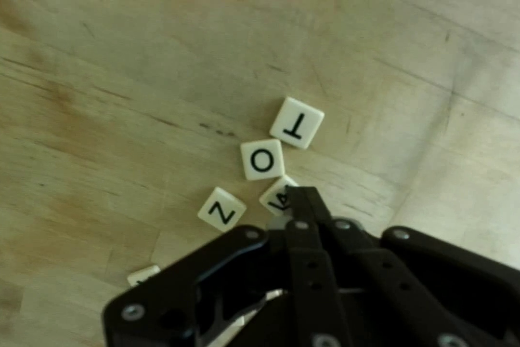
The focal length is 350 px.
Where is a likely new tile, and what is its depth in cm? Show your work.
Position in the image: (300, 117)
Opposite edges: (287, 143), (306, 104)
Apparent span = √((306 − 287)² + (143 − 104)²) = 43 px
Real span ≈ 1.9 cm
Distance from the camera = focal length × real span ÷ apparent span = 350 × 1.9 ÷ 43 = 15.5 cm
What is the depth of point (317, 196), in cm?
15.4
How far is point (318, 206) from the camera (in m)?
0.145
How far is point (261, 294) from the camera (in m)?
0.124
